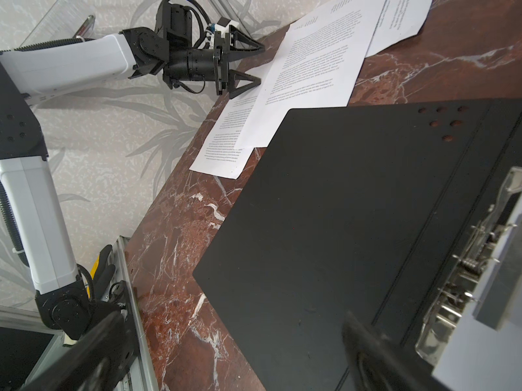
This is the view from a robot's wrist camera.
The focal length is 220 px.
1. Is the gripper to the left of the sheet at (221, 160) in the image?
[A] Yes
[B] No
[B] No
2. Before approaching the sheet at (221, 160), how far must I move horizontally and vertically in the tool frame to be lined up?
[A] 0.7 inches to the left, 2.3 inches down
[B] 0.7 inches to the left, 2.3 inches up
[A] 0.7 inches to the left, 2.3 inches down
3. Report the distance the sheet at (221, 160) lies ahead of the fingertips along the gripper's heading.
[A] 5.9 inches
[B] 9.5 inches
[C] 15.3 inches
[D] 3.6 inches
[C] 15.3 inches
